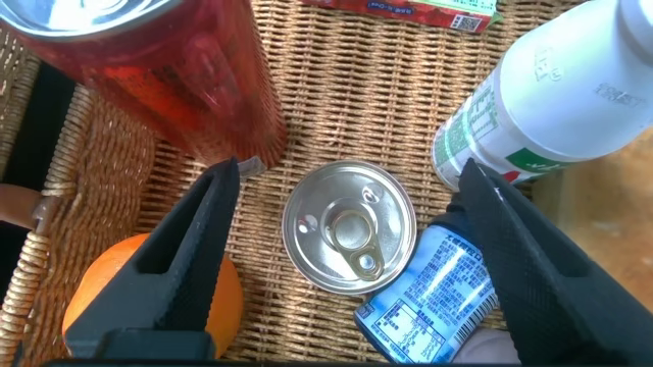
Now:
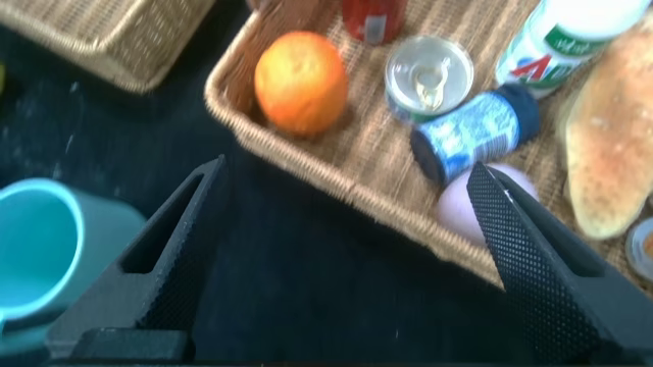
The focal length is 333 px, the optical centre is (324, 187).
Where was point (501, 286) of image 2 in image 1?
out of view
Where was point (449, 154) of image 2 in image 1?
[423, 361]
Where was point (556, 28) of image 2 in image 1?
[523, 151]
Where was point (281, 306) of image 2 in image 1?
out of view
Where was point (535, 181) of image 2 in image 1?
hidden
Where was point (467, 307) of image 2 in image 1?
out of view
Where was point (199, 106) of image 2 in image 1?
hidden
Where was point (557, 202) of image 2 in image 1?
hidden
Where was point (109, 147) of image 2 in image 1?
out of view
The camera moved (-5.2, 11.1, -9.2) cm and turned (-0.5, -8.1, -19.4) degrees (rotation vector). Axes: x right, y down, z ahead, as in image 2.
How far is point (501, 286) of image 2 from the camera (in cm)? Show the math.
In image 1: out of view, so can't triangulate
Estimated depth ≈ 25.6 cm
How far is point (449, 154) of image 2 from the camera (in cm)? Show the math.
In image 1: (423, 361)
Lens distortion: small
Without the rotation = (423, 361) rotated by (0.5, 8.1, 19.4) degrees = (408, 396)
Parallax in y = 396 - 154 = 242 px
Pixels from centre = 396 - 187 = 209 px
Depth = (focal length · move down - pixels from centre · move ahead) / parallax = (333 · 11.1 - 209 · (-9.2)) / 242 = (3696.3 - (-1922.8)) / 242 = 5619.1 / 242 = 23.2 cm
